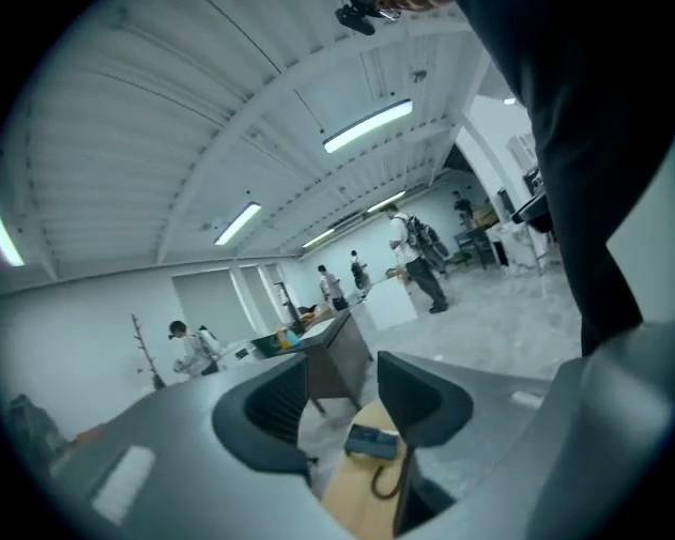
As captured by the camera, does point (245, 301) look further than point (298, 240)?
No

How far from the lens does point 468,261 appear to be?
3.70m

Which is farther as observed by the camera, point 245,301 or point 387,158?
point 245,301

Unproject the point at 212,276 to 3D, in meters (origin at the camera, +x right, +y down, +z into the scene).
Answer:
(-2.893, 0.133, 3.206)

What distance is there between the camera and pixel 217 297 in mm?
3110

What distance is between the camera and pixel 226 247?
338.8 centimetres

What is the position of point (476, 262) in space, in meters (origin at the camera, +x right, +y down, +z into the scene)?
(3.438, -0.207, 3.258)

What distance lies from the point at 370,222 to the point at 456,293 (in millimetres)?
3067

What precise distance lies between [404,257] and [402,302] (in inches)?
28.07

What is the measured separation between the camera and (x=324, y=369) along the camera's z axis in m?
1.13

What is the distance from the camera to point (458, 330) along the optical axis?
4.899 ft

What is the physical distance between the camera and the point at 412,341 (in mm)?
1799

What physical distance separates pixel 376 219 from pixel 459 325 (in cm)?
371.3

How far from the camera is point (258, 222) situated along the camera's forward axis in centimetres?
315.4

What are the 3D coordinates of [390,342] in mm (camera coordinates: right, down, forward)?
(733, 1000, 2036)

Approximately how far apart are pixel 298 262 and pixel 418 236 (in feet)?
12.99

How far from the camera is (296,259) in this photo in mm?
5248

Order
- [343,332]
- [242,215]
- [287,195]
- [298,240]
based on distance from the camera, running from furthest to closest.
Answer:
[298,240], [287,195], [242,215], [343,332]

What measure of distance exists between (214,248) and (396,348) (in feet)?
13.17

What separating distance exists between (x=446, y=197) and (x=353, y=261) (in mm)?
3597

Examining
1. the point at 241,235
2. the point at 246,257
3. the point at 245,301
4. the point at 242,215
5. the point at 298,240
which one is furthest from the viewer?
the point at 298,240

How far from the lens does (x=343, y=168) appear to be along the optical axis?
2.61 meters

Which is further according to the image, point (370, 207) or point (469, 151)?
point (370, 207)
